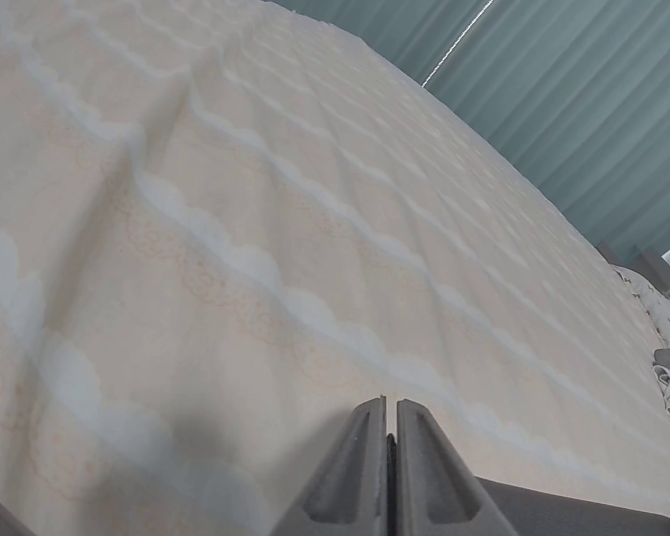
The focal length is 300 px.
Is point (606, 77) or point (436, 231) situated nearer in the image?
point (436, 231)

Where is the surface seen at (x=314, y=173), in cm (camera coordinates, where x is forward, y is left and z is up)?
(19.7, 1.5, 6.3)

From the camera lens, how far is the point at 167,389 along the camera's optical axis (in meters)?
0.085

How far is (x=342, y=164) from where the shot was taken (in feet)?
0.737

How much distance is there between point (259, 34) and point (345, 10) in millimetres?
1176

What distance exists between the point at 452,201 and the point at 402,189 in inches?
3.49

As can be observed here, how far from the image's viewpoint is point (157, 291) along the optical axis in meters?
0.102

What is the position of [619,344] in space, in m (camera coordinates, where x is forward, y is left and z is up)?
(0.372, -0.491, -0.144)

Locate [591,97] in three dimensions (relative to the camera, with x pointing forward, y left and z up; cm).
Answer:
(91.5, -113.1, 78.3)

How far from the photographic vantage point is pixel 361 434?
0.074 metres

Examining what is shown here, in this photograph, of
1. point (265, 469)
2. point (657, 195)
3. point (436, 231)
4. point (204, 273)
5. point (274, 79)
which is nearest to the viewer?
point (265, 469)

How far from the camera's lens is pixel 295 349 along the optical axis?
0.116 meters

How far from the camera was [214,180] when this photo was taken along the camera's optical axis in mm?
147

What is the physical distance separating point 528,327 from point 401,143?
0.252m

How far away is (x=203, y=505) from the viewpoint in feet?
0.229

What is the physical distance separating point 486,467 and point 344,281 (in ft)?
0.387

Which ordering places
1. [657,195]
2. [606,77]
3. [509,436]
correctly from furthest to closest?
1. [657,195]
2. [606,77]
3. [509,436]

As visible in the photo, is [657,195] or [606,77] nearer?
[606,77]

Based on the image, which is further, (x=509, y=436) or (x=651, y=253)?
(x=651, y=253)

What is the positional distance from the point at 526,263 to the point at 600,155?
1.355 m

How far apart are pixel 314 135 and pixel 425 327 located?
0.564 ft

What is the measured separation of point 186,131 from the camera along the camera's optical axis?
15.9 centimetres

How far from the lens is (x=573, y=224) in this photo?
49.87 inches
